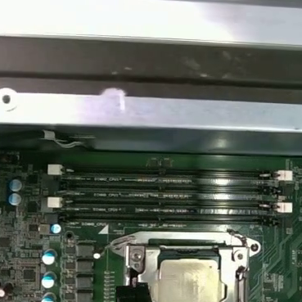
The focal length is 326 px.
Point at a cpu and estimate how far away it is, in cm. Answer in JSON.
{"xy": [188, 286], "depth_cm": 21.1}
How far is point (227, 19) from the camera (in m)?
0.25
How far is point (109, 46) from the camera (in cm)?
6.9
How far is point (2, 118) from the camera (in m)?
0.07
